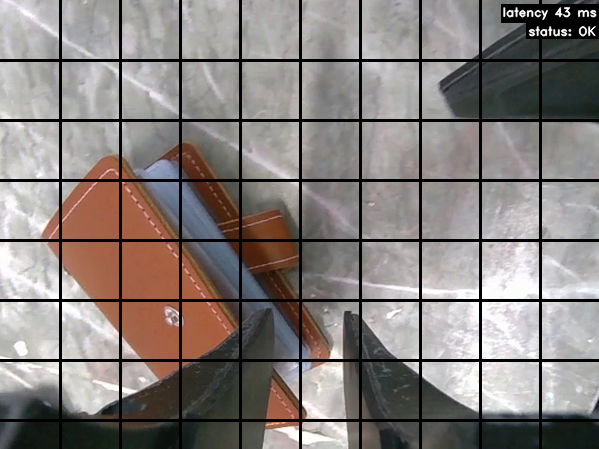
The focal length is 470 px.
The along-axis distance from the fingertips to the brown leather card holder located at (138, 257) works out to 1.9 cm.
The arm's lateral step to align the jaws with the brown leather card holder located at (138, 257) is 5.6 cm to the left.
